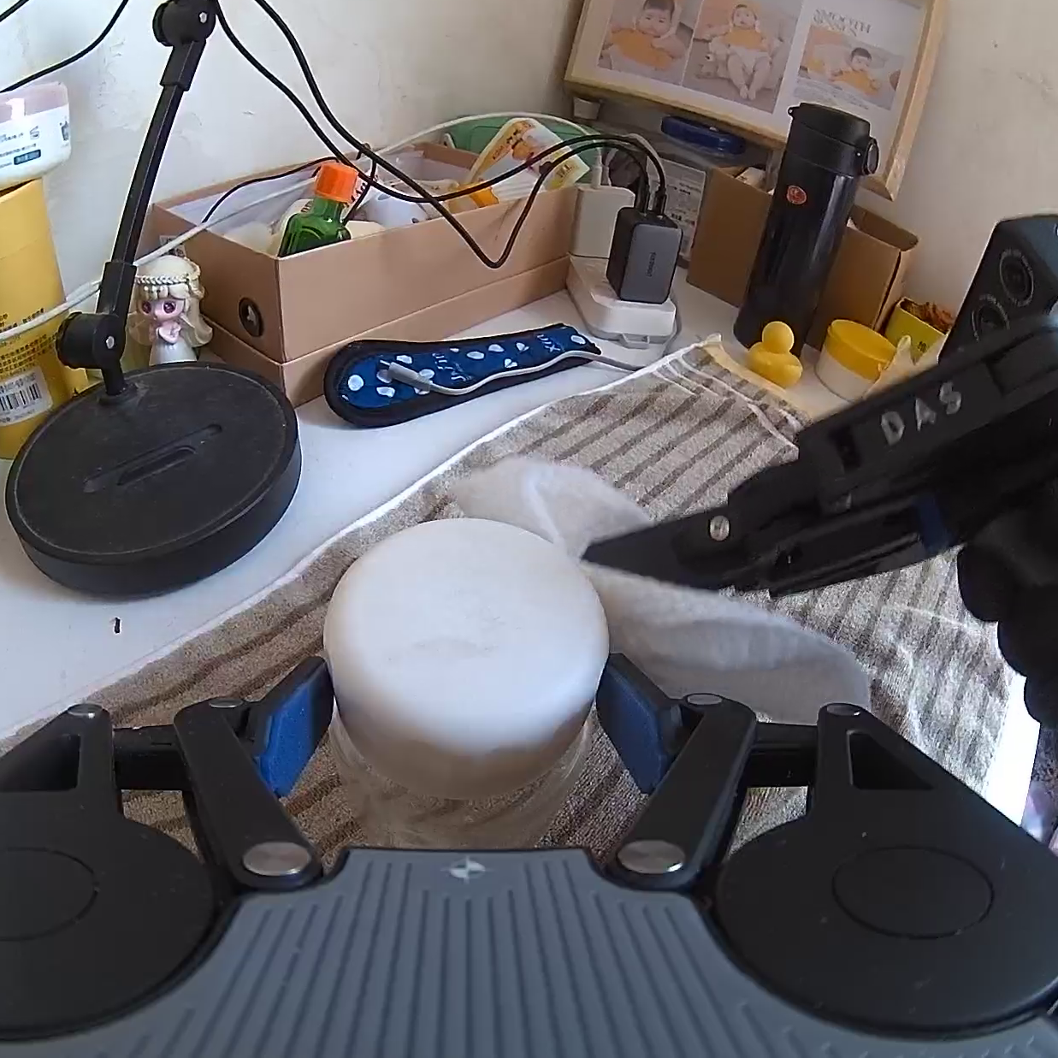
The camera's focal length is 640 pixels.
Starting from the black flask, which way in the image do you go to reach the yellow duck: up or down? down
In comparison to the white lid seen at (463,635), how is the striped towel seen at (682,430) placed relative to the camera: farther or closer? farther
Vertical direction only, in the image: which way is the white lid from the yellow duck, up or down? down
Seen from the camera, does the black flask have to move closer or farther to get over to the white lid? closer
The white lid is fixed in place. Closer to the camera or farther from it: which way does the yellow duck have to go to reach it? closer
in the frame, does the striped towel seen at (682,430) sit left or right of the white lid? right
